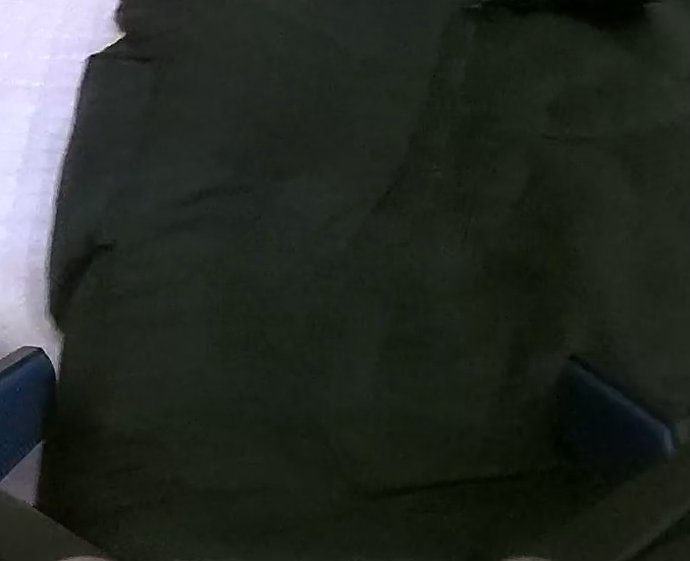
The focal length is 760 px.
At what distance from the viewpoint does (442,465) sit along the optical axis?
142 millimetres

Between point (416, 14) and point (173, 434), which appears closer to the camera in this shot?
point (173, 434)

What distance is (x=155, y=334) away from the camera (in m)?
0.149

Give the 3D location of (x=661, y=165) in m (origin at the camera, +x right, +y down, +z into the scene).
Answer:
(0.098, -0.033, 0.218)

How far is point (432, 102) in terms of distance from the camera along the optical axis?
0.778 feet

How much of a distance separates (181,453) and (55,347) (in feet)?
0.187

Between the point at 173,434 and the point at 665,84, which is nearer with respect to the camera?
the point at 173,434

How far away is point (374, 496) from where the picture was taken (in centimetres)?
13.6

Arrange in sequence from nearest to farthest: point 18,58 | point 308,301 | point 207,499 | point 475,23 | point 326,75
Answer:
point 207,499 → point 308,301 → point 326,75 → point 18,58 → point 475,23

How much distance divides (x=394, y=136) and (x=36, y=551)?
0.167 m

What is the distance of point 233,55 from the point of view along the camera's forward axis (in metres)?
0.211

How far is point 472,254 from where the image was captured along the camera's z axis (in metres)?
0.186

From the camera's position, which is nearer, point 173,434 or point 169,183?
point 173,434

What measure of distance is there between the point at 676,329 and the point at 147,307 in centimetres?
12.1

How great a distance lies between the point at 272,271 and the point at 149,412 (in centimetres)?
4.2

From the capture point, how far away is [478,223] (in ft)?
0.640

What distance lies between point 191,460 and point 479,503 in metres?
0.053

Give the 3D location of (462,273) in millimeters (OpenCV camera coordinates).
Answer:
(28, -1, 180)

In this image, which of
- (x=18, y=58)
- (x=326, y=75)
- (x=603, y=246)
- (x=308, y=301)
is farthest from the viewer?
(x=18, y=58)

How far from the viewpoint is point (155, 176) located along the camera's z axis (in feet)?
0.562

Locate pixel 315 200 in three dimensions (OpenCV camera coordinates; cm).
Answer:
(-0.7, -1.9, 18.1)

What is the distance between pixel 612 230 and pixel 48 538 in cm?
16.3

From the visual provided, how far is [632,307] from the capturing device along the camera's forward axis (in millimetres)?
174
